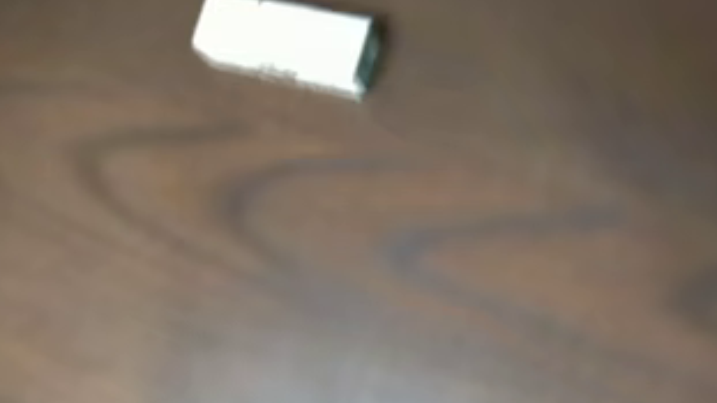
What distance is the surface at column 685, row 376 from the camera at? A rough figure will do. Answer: 0.34 m
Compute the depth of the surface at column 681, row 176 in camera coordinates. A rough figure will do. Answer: 0.36 m
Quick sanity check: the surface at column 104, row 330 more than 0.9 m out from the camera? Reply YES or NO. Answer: NO
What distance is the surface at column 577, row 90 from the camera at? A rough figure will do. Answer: 0.38 m
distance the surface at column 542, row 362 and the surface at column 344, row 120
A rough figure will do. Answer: 0.16 m
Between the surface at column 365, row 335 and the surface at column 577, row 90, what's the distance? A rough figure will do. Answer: 0.16 m
